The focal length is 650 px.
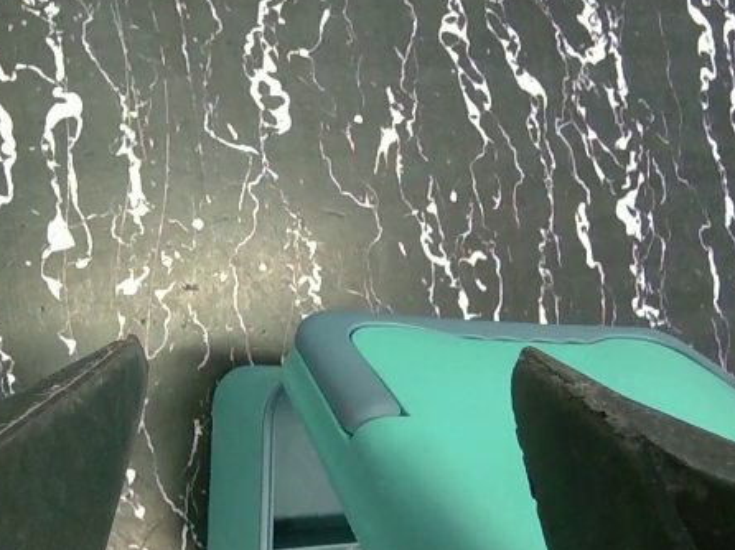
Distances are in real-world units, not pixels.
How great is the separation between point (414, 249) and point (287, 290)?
0.099 m

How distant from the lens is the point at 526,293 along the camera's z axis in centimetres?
49.8

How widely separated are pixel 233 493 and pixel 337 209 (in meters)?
0.195

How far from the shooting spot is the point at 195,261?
0.391m

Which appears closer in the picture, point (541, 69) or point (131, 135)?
point (131, 135)

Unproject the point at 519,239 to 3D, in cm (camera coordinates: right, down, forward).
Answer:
(11.6, -2.7, 50.0)

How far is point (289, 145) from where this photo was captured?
424 millimetres

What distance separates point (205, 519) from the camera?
1.248 ft

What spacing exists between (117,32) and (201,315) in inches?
7.08

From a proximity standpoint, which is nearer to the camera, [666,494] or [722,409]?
[666,494]

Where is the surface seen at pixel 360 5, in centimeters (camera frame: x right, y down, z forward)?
(-0.5, -19.2, 45.7)

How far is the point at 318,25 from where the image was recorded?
0.441m

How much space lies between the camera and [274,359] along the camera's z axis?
0.408m

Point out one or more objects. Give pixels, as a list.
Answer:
- lid (510, 450)

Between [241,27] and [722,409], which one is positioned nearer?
[722,409]

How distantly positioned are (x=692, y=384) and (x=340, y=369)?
155 mm

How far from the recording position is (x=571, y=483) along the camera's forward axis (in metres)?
0.111

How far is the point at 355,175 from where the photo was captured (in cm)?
44.3
